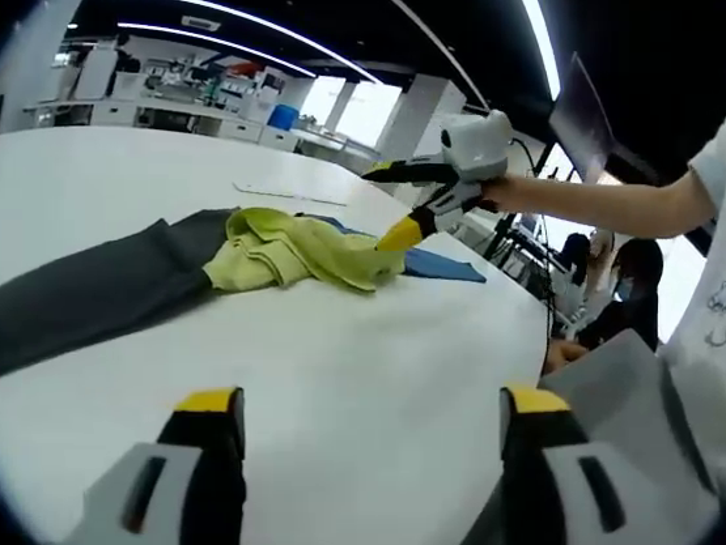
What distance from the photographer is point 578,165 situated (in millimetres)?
819

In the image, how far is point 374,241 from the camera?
381mm

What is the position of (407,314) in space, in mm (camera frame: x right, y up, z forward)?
(57, -54, 350)

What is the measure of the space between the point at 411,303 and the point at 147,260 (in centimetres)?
33.1

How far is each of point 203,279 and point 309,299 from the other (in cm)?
11.4

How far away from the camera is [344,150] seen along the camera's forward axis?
9.510 ft

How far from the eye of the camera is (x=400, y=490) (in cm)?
13.8

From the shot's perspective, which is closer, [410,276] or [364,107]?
[410,276]

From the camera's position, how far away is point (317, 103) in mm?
6017

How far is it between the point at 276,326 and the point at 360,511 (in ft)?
0.544

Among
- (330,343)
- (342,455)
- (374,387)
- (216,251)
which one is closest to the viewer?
(342,455)

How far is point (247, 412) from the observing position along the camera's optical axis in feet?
0.491

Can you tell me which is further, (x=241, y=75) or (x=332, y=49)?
(x=241, y=75)

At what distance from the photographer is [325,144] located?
2.867 meters

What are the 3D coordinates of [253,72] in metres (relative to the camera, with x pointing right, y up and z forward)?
(-2.650, 4.785, 4.937)

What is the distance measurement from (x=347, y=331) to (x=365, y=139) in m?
6.048

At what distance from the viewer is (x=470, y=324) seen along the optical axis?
40.1cm

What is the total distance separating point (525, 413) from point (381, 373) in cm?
16.6

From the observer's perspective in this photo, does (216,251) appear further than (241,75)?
No

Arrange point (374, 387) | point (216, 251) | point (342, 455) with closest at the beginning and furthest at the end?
point (342, 455) → point (374, 387) → point (216, 251)

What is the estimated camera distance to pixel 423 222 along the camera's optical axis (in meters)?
0.291

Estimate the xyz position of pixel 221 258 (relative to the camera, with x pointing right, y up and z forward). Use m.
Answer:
(-0.150, 0.016, 0.266)

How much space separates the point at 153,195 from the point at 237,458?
1.358ft
